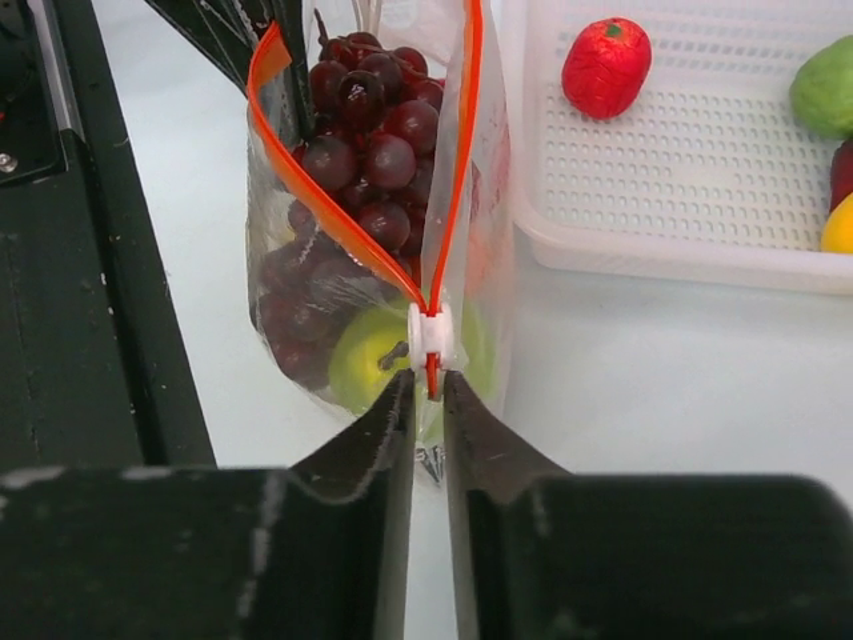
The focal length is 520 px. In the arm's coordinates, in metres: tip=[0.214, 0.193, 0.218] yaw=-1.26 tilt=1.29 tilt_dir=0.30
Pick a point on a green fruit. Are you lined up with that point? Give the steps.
Green fruit: at (821, 87)
Where the gripper would land if lowered vertically: (428, 382)
Error right in the picture ≈ 0.303 m
Error up in the picture ≈ 0.276 m
Picture right, in the arm's axes = (cos(yaw), sin(yaw)) = (cos(-1.26), sin(-1.26)) = (0.306, -0.952)
Picture up, in the arm's axes = (-sin(yaw), cos(yaw)) = (0.952, 0.306)
Move = error right × picture right + error up × picture up = 0.303 × (0.306, -0.952) + 0.276 × (0.952, 0.306) = (0.355, -0.204) m
New position = tip + move = (0.214, 0.193) + (0.355, -0.204) = (0.569, -0.011) m
Distance to move = √(0.355² + (-0.204)²) = 0.409 m
Lined up (within 0.02 m)? 0.409 ≥ 0.02, so no
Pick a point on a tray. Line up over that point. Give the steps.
Tray: at (703, 186)
Where the gripper would land if lowered vertically: (428, 382)
Error right in the picture ≈ 0.224 m
Error up in the picture ≈ 0.220 m
Picture right, in the arm's axes = (cos(yaw), sin(yaw)) = (cos(-1.26), sin(-1.26)) = (0.306, -0.952)
Picture up, in the arm's axes = (-sin(yaw), cos(yaw)) = (0.952, 0.306)
Move = error right × picture right + error up × picture up = 0.224 × (0.306, -0.952) + 0.220 × (0.952, 0.306) = (0.278, -0.146) m
New position = tip + move = (0.214, 0.193) + (0.278, -0.146) = (0.492, 0.047) m
Distance to move = √(0.278² + (-0.146)²) = 0.314 m
Lined up to begin with (within 0.02 m)? 0.314 ≥ 0.02, so no
